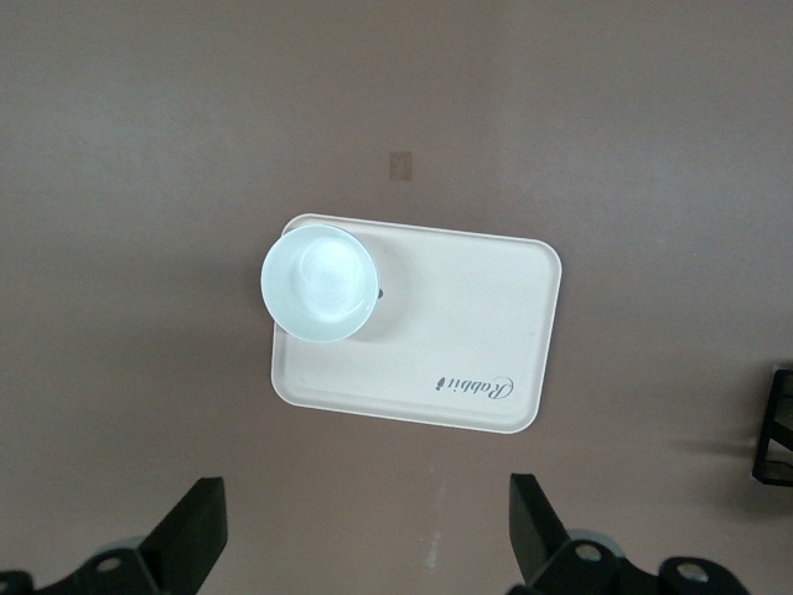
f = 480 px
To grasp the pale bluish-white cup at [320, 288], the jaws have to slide left.
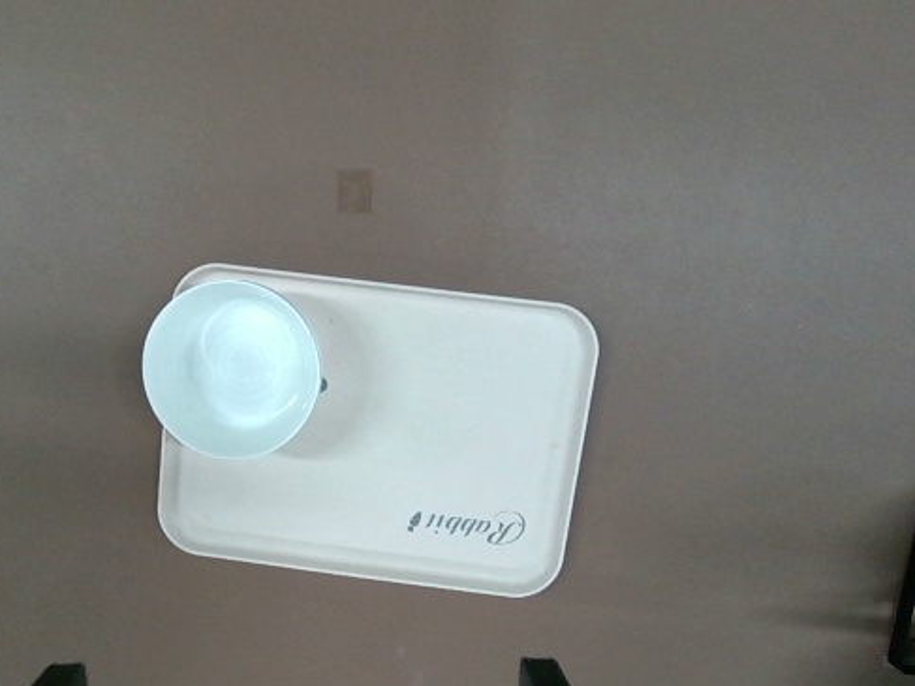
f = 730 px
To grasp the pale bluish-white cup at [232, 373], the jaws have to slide left.
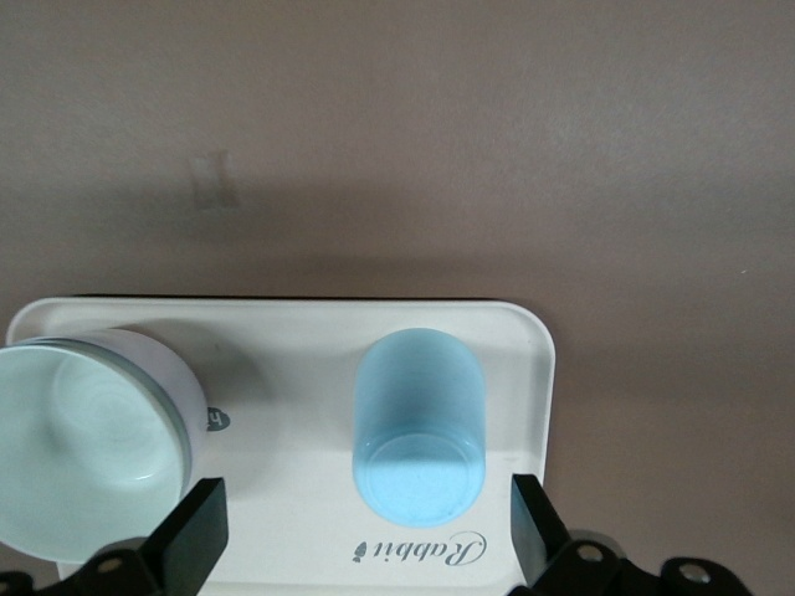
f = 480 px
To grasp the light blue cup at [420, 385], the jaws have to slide right.
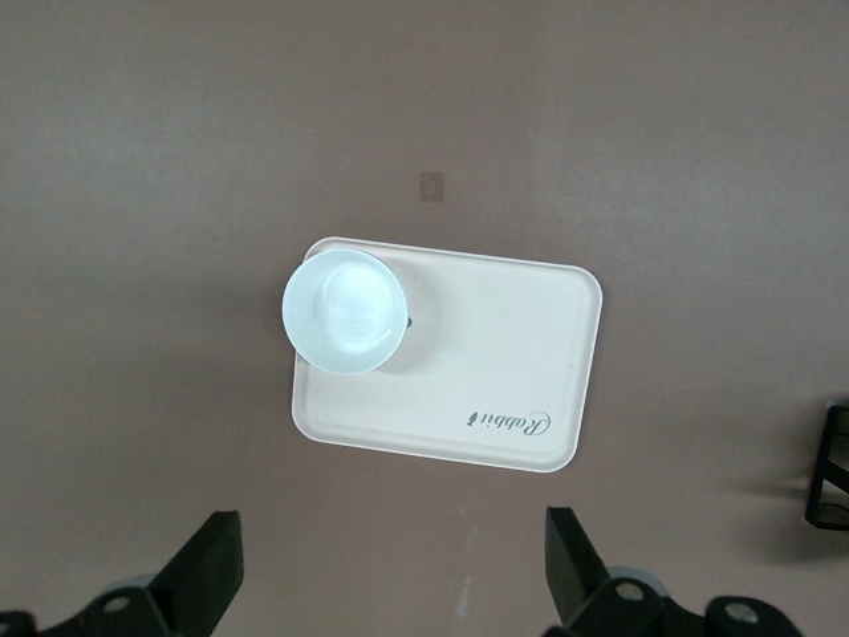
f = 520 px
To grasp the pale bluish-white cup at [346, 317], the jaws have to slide left.
